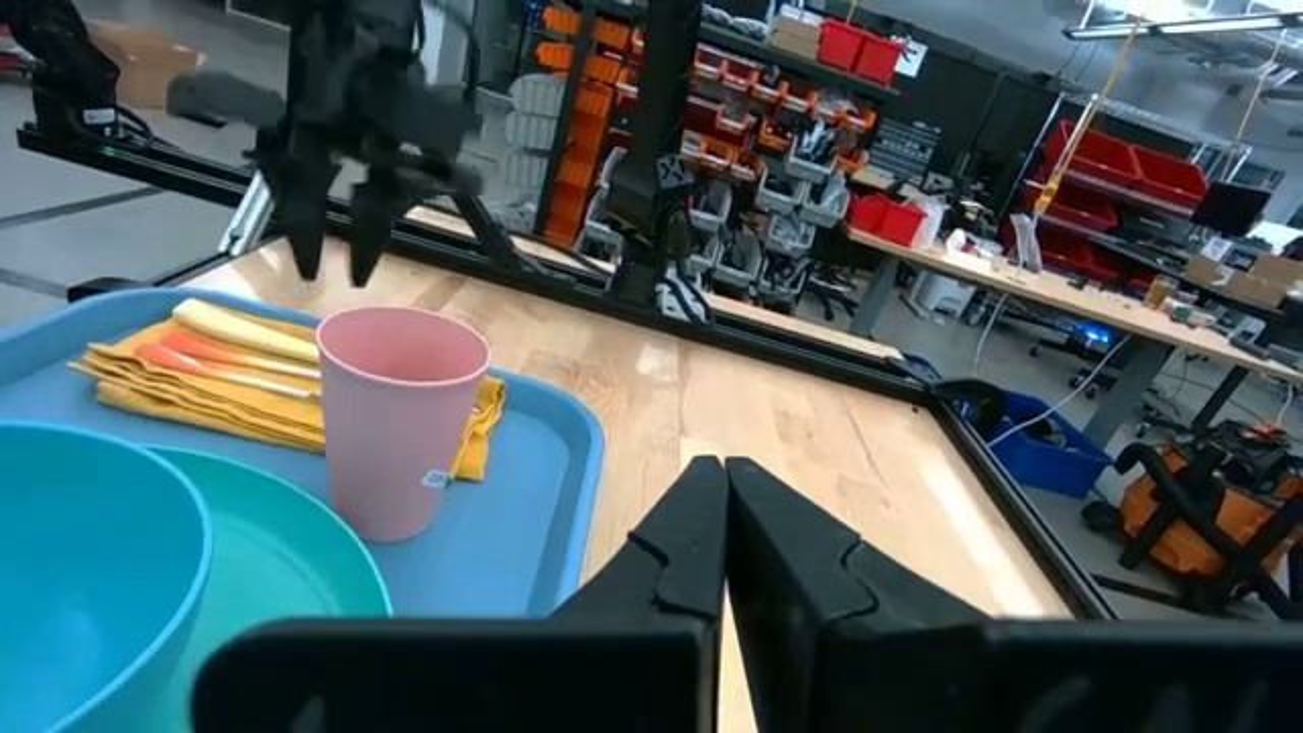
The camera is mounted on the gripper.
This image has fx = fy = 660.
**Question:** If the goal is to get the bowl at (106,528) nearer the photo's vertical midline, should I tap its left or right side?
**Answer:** left

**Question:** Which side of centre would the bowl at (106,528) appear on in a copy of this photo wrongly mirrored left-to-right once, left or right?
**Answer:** right

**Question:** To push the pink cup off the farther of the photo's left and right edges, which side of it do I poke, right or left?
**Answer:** left

